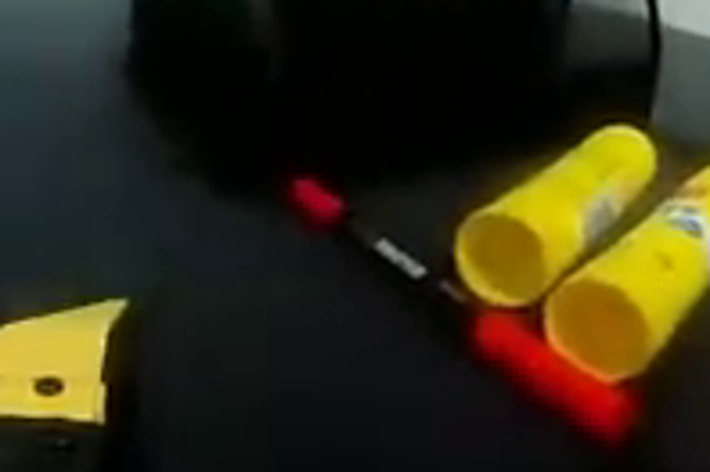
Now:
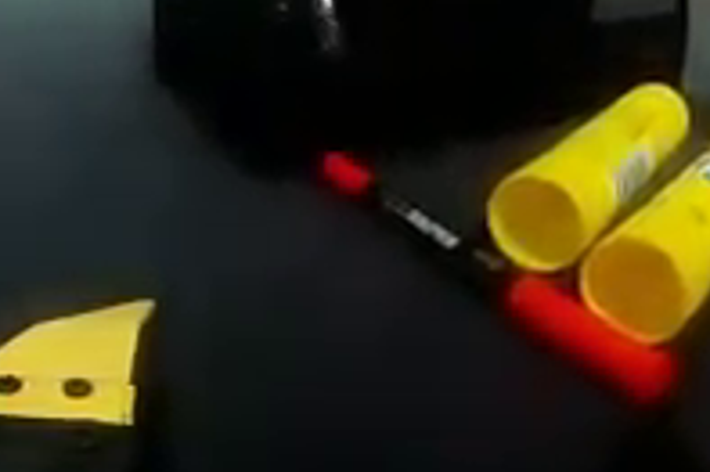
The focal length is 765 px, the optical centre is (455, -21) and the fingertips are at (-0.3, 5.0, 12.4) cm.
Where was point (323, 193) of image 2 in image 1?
[293, 218]
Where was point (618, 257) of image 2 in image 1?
[582, 296]
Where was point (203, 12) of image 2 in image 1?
[180, 23]
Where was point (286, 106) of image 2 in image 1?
[258, 126]
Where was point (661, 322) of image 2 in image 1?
[624, 362]
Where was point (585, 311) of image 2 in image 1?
[548, 348]
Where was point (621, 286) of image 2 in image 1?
[584, 325]
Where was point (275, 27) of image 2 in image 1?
[250, 46]
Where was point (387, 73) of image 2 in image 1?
[359, 99]
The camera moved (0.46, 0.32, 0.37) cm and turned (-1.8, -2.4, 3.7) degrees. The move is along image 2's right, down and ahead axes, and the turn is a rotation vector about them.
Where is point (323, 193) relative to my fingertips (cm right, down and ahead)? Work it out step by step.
In image 1: (293, 218)
Lens distortion: too large to triangulate
Depth ≈ 23.2 cm
Right of the camera ≈ -4.1 cm
Down from the camera ≈ 6.8 cm
From the fingertips = (right, down, depth) - fingertips = (-4.1, 6.8, 23.2) - (-0.3, 5.0, 12.4) = (-3.8, 1.8, 10.8) cm
Between the fingers? no
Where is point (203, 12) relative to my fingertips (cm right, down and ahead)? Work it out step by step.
In image 1: (180, 23)
Lens distortion: too large to triangulate
Depth ≈ 29.6 cm
Right of the camera ≈ -10.1 cm
Down from the camera ≈ 1.4 cm
From the fingertips = (right, down, depth) - fingertips = (-10.1, 1.4, 29.6) - (-0.3, 5.0, 12.4) = (-9.8, -3.6, 17.2) cm
Between the fingers? no
